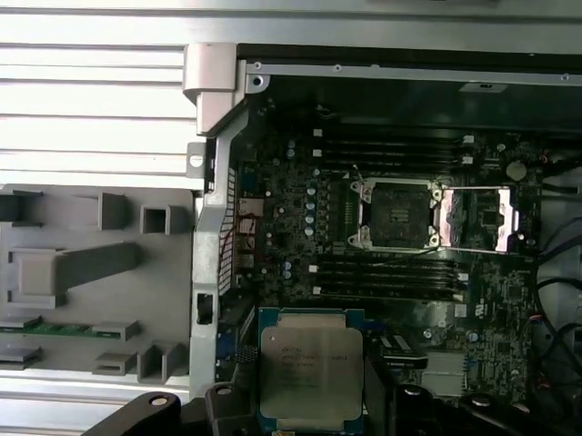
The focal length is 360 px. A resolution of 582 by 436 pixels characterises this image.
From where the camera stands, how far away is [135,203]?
39.5cm

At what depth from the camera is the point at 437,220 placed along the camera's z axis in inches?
14.18

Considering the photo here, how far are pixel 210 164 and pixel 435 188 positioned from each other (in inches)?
9.22

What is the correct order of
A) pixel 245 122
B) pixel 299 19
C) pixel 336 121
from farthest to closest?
pixel 299 19 → pixel 336 121 → pixel 245 122

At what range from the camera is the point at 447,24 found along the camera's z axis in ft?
1.270

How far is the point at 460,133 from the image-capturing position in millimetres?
362

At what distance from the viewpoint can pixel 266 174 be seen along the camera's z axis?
37.3 cm

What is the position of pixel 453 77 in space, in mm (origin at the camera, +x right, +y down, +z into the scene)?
(100, -88, 219)

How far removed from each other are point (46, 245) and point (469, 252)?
45.5 cm

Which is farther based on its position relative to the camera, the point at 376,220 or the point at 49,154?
the point at 49,154

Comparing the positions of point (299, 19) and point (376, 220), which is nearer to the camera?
point (376, 220)

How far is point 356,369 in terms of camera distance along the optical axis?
0.149 meters

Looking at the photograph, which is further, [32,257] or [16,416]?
[16,416]

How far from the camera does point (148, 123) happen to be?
0.400 m

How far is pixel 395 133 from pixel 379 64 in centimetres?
15.4

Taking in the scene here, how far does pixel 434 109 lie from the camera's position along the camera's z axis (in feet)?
0.987

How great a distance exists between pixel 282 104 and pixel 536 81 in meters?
0.183

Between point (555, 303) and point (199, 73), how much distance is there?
0.411 meters

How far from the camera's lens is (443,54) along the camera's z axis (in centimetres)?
21.7

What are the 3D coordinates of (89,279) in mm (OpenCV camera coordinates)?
(-172, 50, 309)

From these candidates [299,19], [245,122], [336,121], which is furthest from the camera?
[299,19]

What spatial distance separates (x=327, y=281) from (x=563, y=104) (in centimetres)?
24.4

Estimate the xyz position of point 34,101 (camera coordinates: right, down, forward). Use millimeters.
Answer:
(-289, -137, 404)
